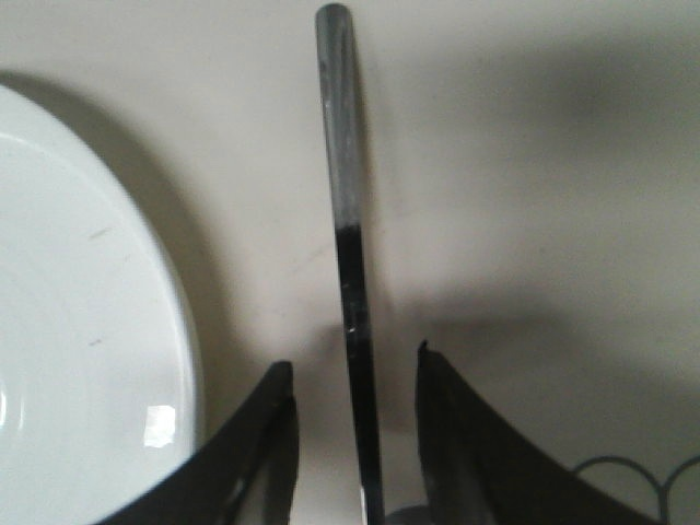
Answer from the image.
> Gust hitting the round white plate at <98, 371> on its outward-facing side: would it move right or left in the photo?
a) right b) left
a) right
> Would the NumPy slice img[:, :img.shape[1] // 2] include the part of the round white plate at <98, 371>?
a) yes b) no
a) yes
